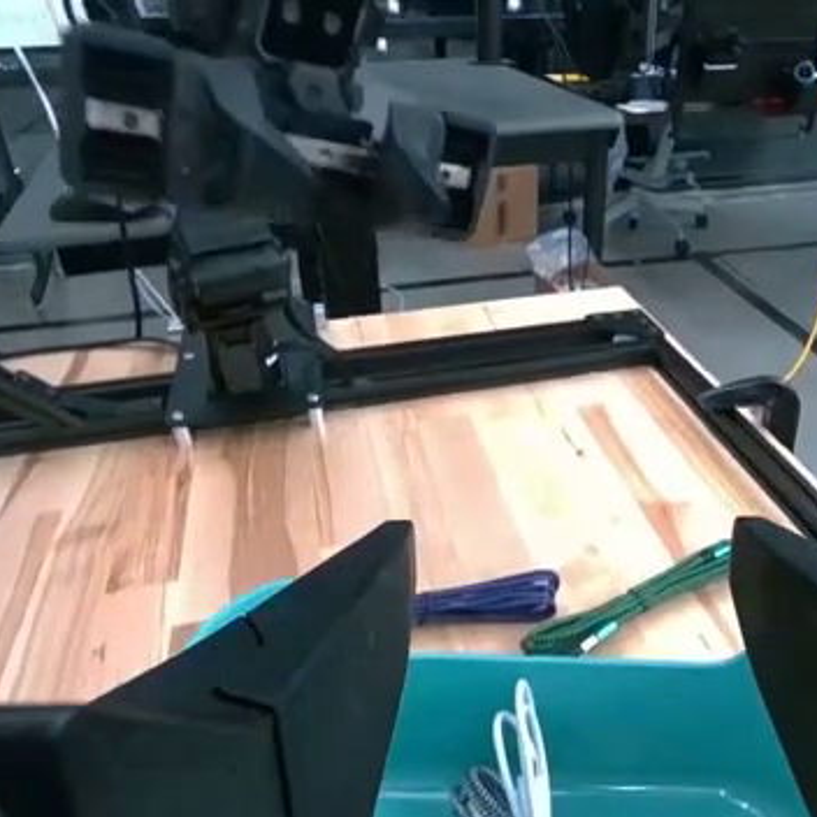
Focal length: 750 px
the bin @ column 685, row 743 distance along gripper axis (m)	0.178
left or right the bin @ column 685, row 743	right
